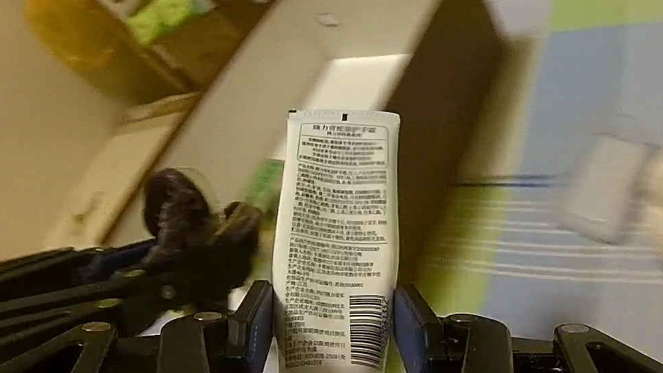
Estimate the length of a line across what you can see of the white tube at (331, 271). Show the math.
True size ≈ 3.6 cm
Opposite edges: (271, 269), (397, 274)
Apparent size = √((397 - 271)² + (274 - 269)²) = 126 px
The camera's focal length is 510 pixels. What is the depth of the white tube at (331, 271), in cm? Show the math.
Depth = focal length · true size / apparent size = 510 · 3.6 / 126 = 14.6 cm
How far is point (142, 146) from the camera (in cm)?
150.3
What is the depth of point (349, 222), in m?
0.153
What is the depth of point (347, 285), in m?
0.142
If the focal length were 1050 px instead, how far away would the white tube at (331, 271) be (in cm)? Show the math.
Depth = focal length · true size / apparent size = 1050 · 3.6 / 126 = 30.0 cm
